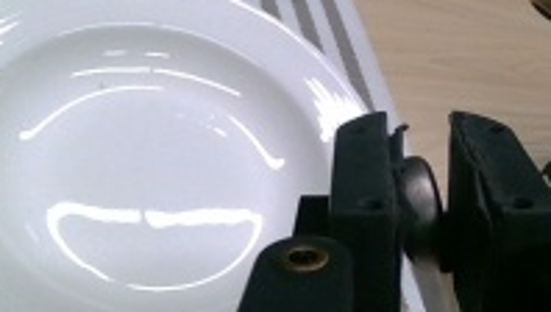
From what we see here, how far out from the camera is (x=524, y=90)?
427mm

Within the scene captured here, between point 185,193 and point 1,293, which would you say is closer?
point 1,293

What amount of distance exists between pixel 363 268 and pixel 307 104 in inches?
9.32

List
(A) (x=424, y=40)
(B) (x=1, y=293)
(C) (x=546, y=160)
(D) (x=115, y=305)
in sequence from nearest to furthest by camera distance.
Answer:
(B) (x=1, y=293) → (D) (x=115, y=305) → (C) (x=546, y=160) → (A) (x=424, y=40)

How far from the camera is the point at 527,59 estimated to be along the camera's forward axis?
1.489ft

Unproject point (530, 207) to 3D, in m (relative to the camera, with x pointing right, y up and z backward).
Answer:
(0.033, -0.007, -0.074)

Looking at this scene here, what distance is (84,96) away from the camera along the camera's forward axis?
29.7 centimetres

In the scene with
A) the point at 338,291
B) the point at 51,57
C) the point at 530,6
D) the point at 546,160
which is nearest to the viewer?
the point at 338,291

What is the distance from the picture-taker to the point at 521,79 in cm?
43.6

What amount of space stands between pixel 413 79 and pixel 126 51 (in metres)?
0.18

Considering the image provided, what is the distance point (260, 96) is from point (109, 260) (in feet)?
0.36

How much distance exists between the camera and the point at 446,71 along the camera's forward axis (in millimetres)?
410

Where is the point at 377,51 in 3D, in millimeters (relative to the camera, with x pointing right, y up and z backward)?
(68, 70, -397)

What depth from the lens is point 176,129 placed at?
0.30 m

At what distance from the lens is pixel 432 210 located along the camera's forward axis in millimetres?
94

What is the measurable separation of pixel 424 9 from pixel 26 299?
0.34 meters

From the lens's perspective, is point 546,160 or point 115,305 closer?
point 115,305

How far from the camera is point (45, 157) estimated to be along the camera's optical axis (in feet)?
0.91

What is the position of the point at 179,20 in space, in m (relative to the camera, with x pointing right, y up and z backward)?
(-0.047, 0.068, -0.311)

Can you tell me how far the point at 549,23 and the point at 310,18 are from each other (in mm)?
241

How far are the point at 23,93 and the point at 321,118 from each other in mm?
134

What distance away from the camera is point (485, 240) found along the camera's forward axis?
76mm

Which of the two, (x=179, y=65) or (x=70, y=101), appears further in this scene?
(x=179, y=65)
